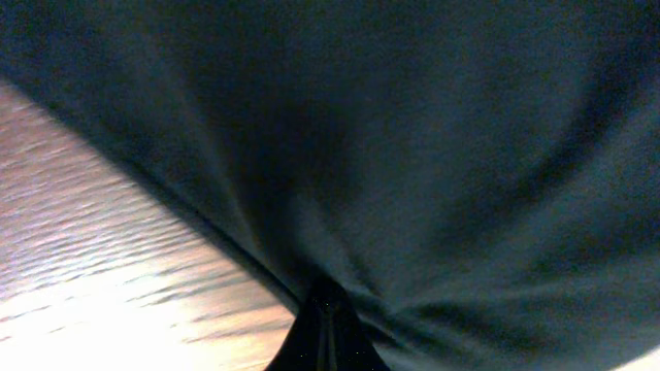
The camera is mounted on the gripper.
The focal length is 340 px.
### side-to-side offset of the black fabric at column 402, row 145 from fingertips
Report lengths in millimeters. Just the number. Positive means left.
-21

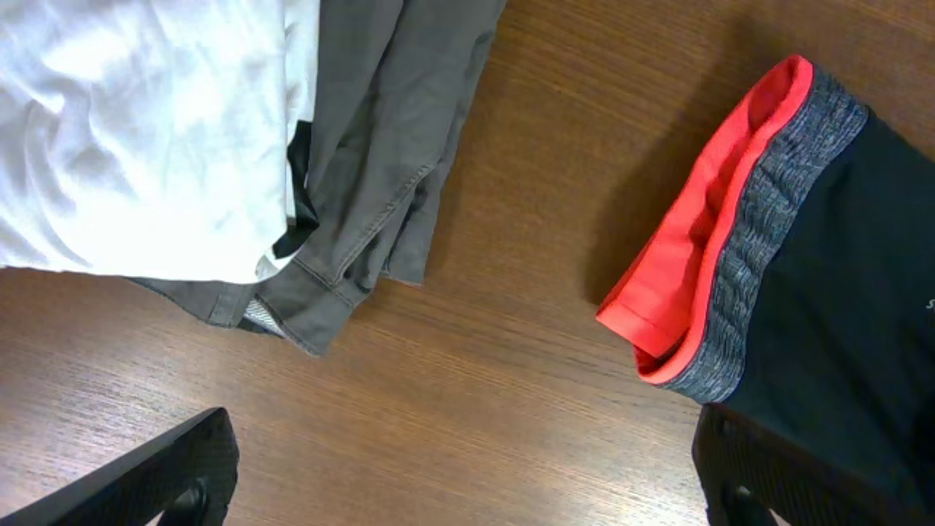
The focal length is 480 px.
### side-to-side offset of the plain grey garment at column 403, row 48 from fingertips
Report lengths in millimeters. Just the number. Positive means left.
33

